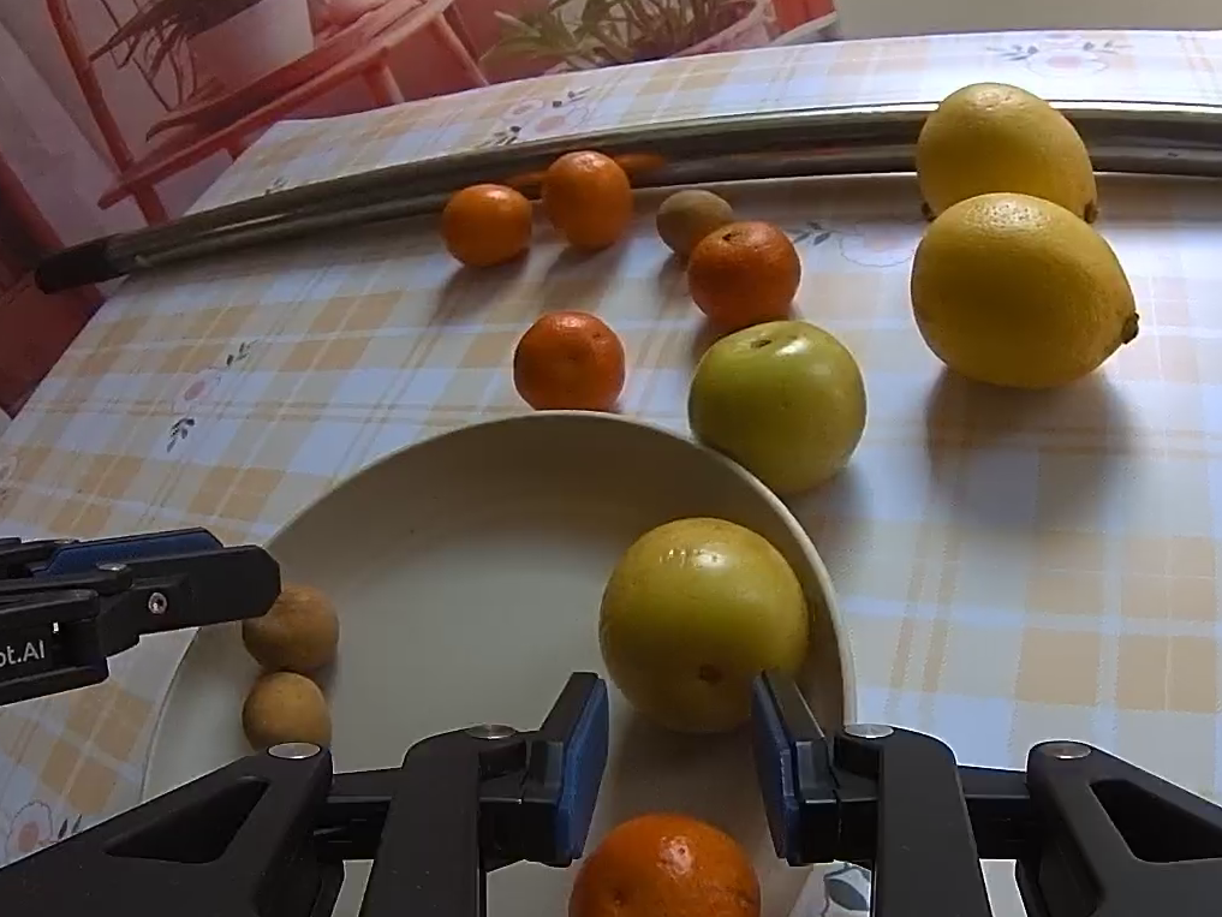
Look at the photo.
**Question:** If I put my fingers on the left side of the green apple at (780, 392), from the camera's view, are they between the green apple and the orange at (567, 364)?
**Answer:** Yes

**Question:** If the green apple got shoved toward the lemon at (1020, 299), would it move to the right from the camera's view?
**Answer:** Yes

**Question:** In the picture, if the lemon slid a little to the right, would the sideways gap between the lemon and the orange at (567, 364) widen?
**Answer:** Yes

